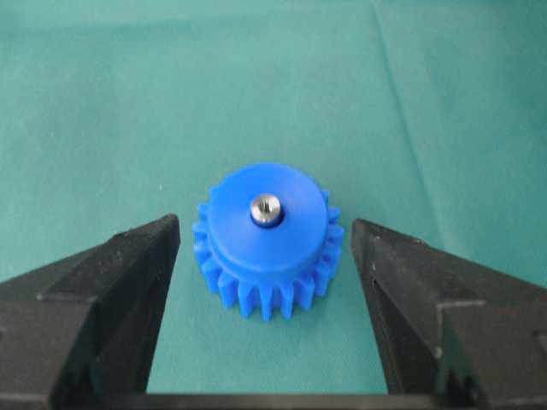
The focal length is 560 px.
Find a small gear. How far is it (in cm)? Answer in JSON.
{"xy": [268, 235], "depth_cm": 21.9}
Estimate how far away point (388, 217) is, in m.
0.271
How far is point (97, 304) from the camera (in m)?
0.097
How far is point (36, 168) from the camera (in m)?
0.284
